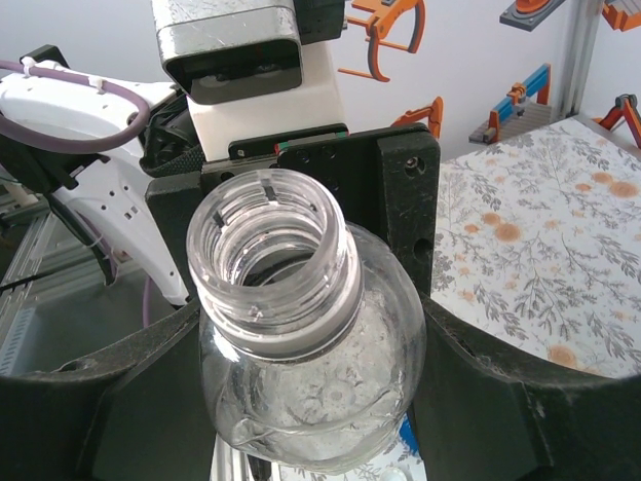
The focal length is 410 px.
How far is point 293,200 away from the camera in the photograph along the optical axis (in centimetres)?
9.3

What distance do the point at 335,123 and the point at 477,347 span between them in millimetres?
108

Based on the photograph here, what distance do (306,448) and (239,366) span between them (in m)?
0.028

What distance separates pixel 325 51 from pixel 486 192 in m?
0.658

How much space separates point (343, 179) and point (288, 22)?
0.064m

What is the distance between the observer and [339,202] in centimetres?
17.0

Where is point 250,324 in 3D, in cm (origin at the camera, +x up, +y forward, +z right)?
(-1.7, 8.1, -1.4)

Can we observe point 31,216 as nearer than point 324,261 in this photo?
No

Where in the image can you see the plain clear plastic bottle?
[300, 334]

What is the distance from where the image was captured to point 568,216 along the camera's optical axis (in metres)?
0.644

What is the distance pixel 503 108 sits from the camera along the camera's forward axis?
0.850 meters

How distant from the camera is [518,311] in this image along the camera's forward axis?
55.2cm

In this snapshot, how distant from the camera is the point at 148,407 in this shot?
0.245ft

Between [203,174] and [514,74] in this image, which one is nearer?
[203,174]

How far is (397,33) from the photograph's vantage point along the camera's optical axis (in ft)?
2.283

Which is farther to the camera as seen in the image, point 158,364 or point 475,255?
point 475,255

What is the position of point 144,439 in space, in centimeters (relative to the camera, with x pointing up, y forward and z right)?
(-3.6, 7.3, -3.2)

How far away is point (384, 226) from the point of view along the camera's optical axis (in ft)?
0.535
